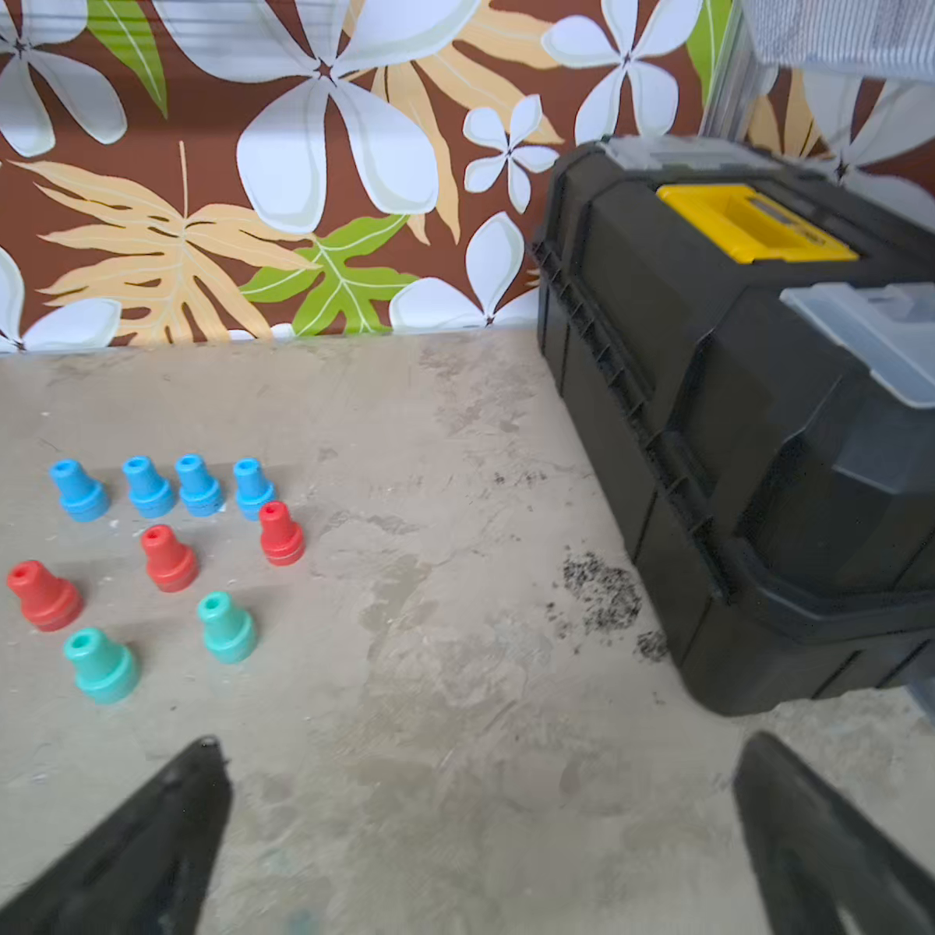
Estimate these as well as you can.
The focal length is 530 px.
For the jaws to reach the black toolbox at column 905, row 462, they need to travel 142 mm to the right, 10 mm up and 98 mm forward.
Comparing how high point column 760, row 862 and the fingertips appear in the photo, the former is lower.
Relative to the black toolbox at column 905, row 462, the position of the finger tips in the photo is lower.
